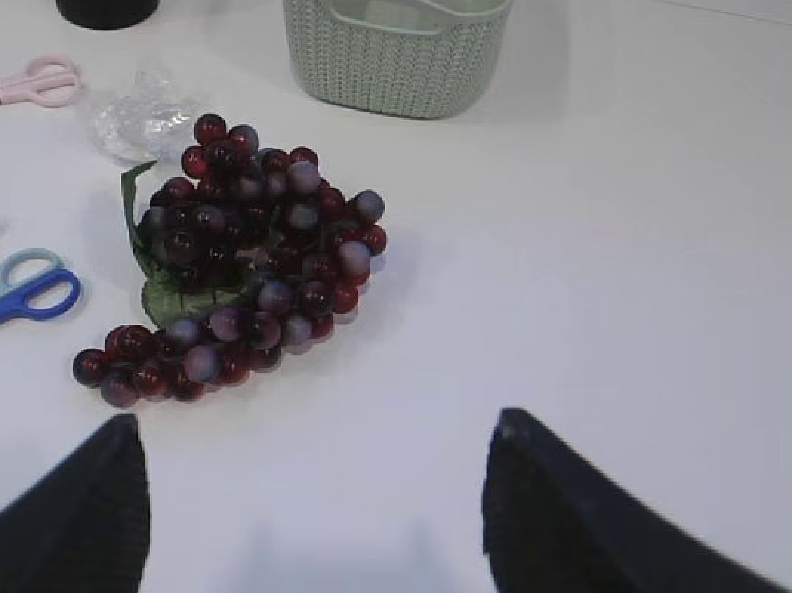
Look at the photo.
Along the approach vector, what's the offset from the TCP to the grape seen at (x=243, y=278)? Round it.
0.26 metres
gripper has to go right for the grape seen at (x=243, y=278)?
No
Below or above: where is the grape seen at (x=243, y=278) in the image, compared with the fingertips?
Above
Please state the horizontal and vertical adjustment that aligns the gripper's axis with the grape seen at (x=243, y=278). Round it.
Left by 0.03 metres and down by 0.09 metres
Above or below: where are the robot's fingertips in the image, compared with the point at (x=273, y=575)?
Above
